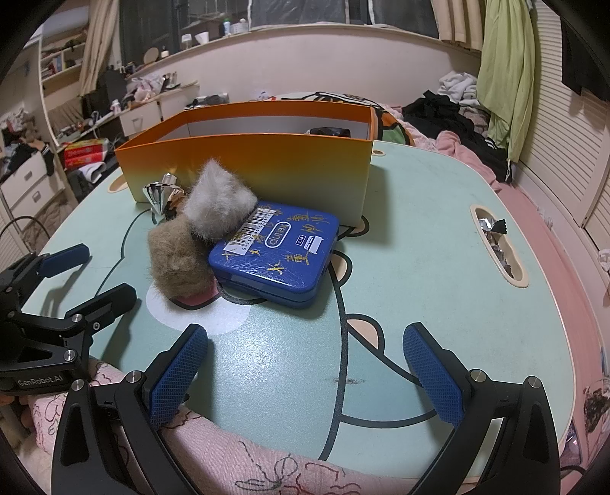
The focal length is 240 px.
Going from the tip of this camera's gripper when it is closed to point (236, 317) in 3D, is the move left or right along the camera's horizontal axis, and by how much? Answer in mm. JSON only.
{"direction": "left", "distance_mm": 39}

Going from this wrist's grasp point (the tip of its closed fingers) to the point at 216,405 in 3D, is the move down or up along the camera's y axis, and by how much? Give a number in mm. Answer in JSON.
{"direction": "down", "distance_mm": 32}

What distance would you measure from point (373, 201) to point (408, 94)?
1.333 metres

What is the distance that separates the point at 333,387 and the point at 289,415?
0.024 m

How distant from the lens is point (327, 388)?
0.097 metres

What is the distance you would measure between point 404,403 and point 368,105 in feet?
1.309

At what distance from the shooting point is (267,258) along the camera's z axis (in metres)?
0.123

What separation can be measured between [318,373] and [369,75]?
4.784 feet

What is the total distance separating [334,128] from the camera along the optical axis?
186mm

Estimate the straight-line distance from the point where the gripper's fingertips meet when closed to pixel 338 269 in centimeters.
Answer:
3.9

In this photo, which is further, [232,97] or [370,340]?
[232,97]

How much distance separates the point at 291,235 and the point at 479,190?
0.816 feet

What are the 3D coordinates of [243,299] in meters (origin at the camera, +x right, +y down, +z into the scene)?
(-0.035, 0.023, 0.130)

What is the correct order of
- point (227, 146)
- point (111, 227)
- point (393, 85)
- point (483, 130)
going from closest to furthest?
point (227, 146)
point (111, 227)
point (483, 130)
point (393, 85)

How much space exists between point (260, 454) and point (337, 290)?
0.096 m

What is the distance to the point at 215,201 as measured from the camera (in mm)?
124

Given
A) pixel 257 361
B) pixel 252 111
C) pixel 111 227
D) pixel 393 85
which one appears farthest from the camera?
pixel 393 85

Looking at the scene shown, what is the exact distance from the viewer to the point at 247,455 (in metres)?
0.067

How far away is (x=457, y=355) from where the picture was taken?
101 millimetres

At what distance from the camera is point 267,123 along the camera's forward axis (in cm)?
23.7

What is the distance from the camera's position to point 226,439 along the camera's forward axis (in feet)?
0.237

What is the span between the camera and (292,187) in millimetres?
154

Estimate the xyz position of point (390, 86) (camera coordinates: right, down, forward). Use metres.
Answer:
(0.489, -0.988, 1.012)

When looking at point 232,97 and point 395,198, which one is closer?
point 395,198

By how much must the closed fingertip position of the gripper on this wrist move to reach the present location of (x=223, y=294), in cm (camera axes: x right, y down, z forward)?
(-4.9, -1.6, 0.3)

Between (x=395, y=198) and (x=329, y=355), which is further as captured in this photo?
(x=395, y=198)

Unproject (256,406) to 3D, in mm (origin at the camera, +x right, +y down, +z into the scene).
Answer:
(-22, 67, 90)
